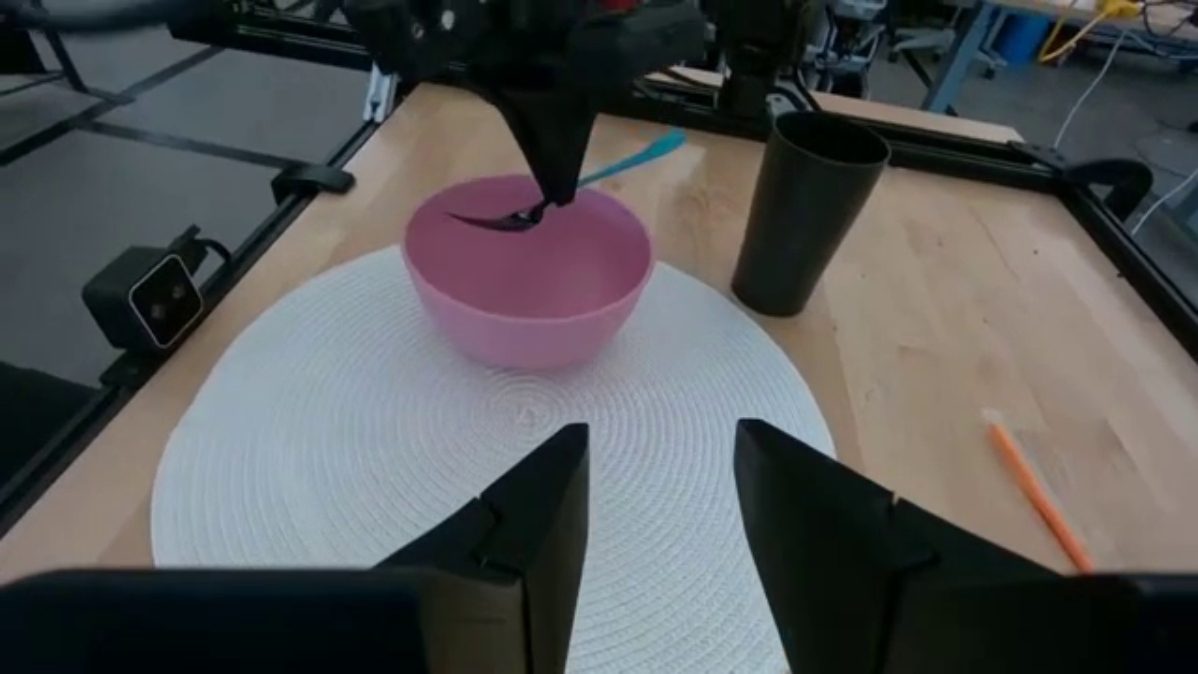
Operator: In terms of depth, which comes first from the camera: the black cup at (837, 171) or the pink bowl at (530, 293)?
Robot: black cup
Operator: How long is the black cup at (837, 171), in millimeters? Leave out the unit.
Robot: 142
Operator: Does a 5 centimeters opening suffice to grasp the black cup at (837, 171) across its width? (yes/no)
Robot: no
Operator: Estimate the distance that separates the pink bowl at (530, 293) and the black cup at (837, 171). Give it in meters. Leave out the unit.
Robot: 0.211
